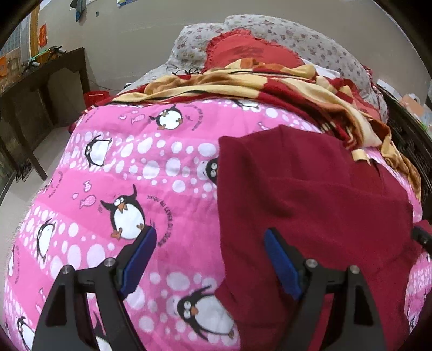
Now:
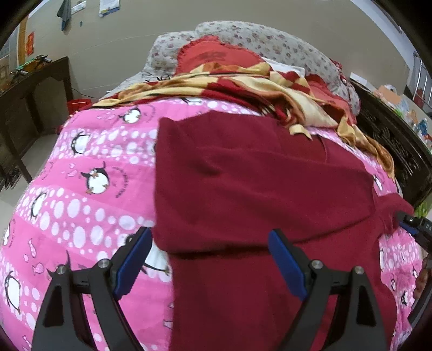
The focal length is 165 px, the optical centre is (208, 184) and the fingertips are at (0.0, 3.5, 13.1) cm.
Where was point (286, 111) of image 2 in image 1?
[346, 130]
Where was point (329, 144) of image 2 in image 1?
[383, 172]
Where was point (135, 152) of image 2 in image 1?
[179, 174]
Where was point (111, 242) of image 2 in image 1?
[158, 307]
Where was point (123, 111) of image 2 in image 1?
[155, 111]
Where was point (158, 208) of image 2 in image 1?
[227, 262]
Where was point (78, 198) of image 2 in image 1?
[101, 244]
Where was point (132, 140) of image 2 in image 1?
[174, 155]
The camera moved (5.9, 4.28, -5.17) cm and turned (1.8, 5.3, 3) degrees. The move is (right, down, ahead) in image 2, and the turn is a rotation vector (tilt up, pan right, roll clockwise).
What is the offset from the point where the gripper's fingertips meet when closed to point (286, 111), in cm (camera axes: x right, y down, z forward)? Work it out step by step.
Same point in image 1: (346, 130)
Lens distortion: too large to triangulate
Depth ≈ 26.5 cm
Right of the camera ≈ 14.6 cm
Down from the camera ≈ -13.7 cm
From the fingertips = (right, down, depth) − fingertips = (14.6, -13.7, 26.5) − (0.0, 3.5, 13.1) = (14.6, -17.2, 13.4) cm
Between the fingers? no
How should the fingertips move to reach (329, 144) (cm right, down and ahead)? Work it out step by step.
Same point in image 1: (383, 172)
Lens distortion: large, but it has little effect on this depth
With the camera's turn undone = (383, 172) rotated by (-1.8, -5.3, -3) degrees = (352, 170)
Parallax in y = 170 − 144 = 26 px
Pixels from centre = 170 − 184 = -14 px
Depth = (focal length × move down − pixels from centre × move ahead) ÷ parallax = (165 × 4.28 − (-14) × (-5.17)) ÷ 26 = (706.2 − 72.38) ÷ 26 = 633.82 ÷ 26 = 24.4 cm
Right of the camera ≈ 22.9 cm
Down from the camera ≈ -7.6 cm
From the fingertips = (right, down, depth) − fingertips = (22.9, -7.6, 24.4) − (0.0, 3.5, 13.1) = (22.9, -11.1, 11.3) cm
Between the fingers? no
